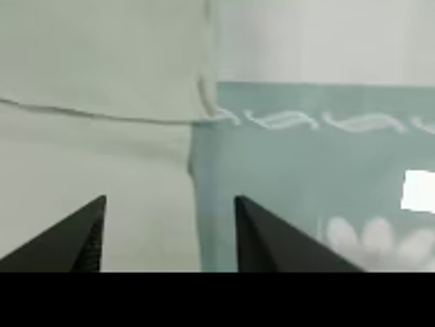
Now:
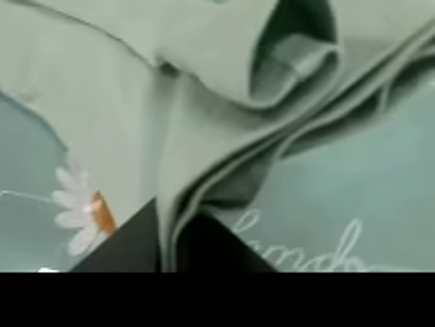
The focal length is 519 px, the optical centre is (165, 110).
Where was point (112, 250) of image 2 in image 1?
on the gripper
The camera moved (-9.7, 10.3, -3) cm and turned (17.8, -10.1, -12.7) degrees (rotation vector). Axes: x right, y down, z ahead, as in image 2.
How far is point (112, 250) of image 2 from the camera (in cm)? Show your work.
In image 1: it moves with the camera, so can't triangulate
Estimated depth: about 14.1 cm
